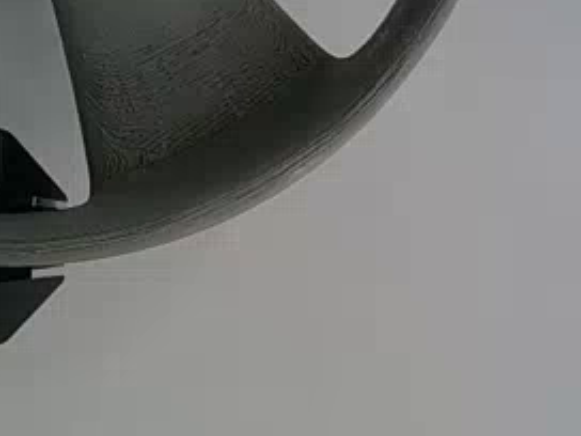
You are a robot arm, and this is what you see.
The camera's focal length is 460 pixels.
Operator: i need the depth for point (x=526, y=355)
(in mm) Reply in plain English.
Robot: Relative to the camera, point (x=526, y=355) sits at a depth of 279 mm.
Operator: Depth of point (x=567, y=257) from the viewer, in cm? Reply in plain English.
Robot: Point (x=567, y=257) sits 28.2 cm from the camera.
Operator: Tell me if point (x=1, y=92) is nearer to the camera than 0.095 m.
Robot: no
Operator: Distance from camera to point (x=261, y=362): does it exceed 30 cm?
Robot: no
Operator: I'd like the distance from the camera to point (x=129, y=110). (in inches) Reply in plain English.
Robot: The range from the camera to point (x=129, y=110) is 5.4 in.
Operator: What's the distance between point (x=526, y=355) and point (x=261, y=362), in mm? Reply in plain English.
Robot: Point (x=261, y=362) lies at a distance from point (x=526, y=355) of about 158 mm.
